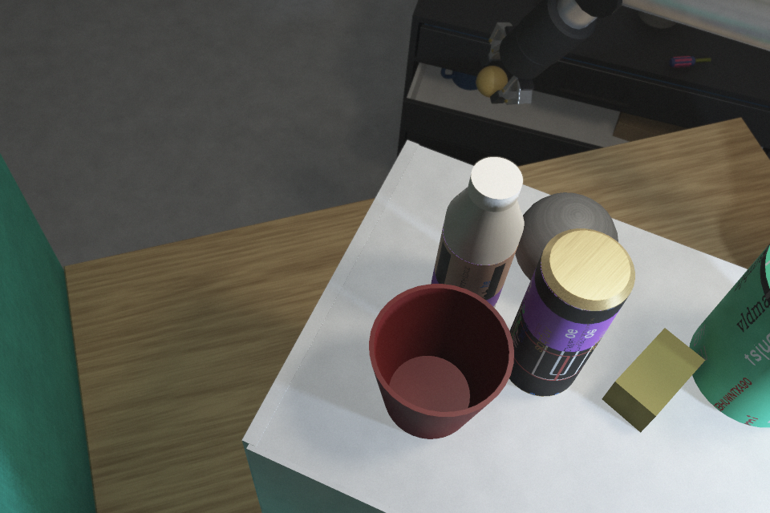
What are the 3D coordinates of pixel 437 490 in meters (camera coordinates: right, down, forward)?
(0.033, 0.148, 0.528)

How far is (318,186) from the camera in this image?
7.328 ft

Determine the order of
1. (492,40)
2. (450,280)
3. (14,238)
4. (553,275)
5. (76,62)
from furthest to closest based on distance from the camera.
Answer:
(76,62) → (492,40) → (14,238) → (450,280) → (553,275)

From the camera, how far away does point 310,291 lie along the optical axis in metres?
1.061

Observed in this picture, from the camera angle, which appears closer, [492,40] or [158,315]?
[158,315]

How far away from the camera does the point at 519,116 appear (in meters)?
1.922

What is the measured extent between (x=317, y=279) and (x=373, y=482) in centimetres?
56.0

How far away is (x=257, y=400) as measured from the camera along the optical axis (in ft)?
3.222

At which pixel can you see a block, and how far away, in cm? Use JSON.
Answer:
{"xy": [652, 379], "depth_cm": 54.2}

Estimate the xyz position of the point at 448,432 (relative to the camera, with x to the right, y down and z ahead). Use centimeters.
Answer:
(4.0, 11.2, 52.9)

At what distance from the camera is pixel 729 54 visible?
1742mm

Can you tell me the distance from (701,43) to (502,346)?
1471mm

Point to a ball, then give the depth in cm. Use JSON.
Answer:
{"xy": [491, 80], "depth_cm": 111.7}

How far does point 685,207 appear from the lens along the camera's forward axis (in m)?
1.164

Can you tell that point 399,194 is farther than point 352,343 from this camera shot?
Yes

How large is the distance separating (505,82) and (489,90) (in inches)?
0.97

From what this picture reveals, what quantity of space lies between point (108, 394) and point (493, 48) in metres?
0.653

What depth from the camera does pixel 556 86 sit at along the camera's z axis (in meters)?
1.789

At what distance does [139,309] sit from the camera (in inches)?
40.75
